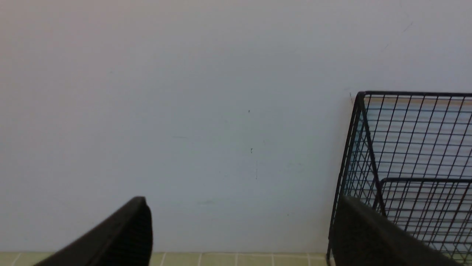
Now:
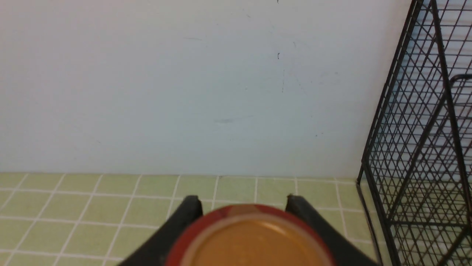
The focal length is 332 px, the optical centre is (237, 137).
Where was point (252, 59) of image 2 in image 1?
[229, 154]
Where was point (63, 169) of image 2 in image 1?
[56, 248]
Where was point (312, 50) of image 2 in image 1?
[278, 147]
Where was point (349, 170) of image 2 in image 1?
[318, 245]
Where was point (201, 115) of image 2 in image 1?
[187, 200]
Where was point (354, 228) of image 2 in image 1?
out of view
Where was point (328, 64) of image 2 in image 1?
[292, 159]
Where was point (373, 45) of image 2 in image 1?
[327, 144]
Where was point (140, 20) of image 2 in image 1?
[138, 126]
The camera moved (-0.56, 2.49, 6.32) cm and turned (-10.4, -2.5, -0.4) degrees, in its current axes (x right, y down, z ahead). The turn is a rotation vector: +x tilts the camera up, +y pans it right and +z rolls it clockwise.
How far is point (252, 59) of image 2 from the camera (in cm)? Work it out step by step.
Match in image 1: (229, 154)
Lens distortion: small
Without the rotation = (229, 154) rotated by (10.4, 2.5, 0.4) degrees = (244, 93)
Parallax in y = 93 - 59 = 34 px
Pixels from centre = 93 - 137 = -44 px
Depth = (focal length * move down - pixels from centre * move ahead) / parallax = (332 * 2.49 - (-44) * 6.32) / 34 = (826.68 - (-278.08)) / 34 = 1104.76 / 34 = 32.5 cm
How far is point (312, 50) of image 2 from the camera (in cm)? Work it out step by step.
Match in image 1: (278, 147)
Lens distortion: small
Without the rotation = (278, 147) rotated by (10.4, 2.5, 0.4) degrees = (294, 87)
Parallax in y = 87 - 50 = 37 px
Pixels from centre = 87 - 137 = -50 px
Depth = (focal length * move down - pixels from centre * move ahead) / parallax = (332 * 2.49 - (-50) * 6.32) / 37 = (826.68 - (-316)) / 37 = 1142.68 / 37 = 30.9 cm
